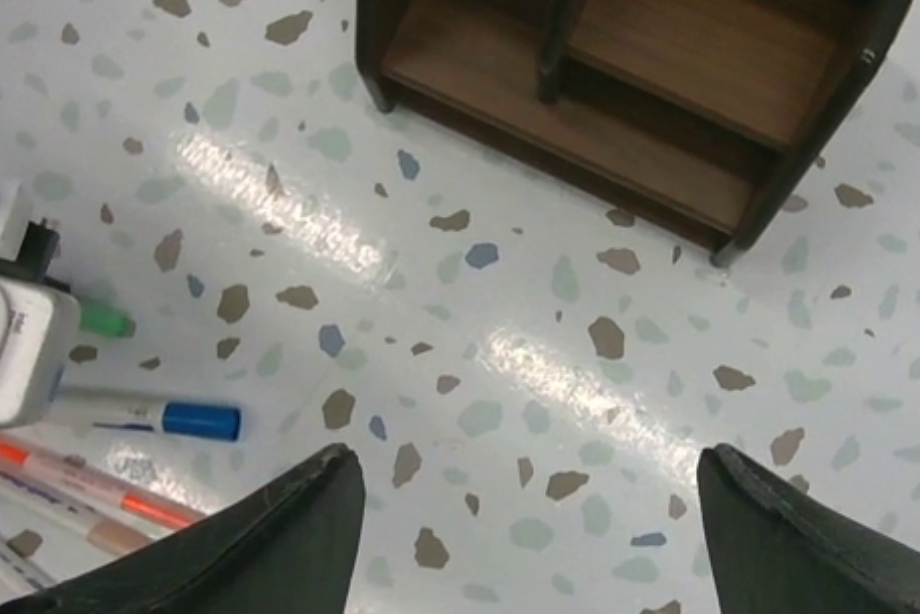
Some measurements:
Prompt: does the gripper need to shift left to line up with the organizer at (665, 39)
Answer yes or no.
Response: No.

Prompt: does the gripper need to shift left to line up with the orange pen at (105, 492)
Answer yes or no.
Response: Yes.

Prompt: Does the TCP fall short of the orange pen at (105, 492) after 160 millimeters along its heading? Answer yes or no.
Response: No.

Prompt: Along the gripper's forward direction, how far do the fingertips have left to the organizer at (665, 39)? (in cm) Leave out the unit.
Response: 20.3

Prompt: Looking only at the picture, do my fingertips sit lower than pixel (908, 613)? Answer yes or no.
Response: No.

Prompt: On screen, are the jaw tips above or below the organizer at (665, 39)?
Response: Below.

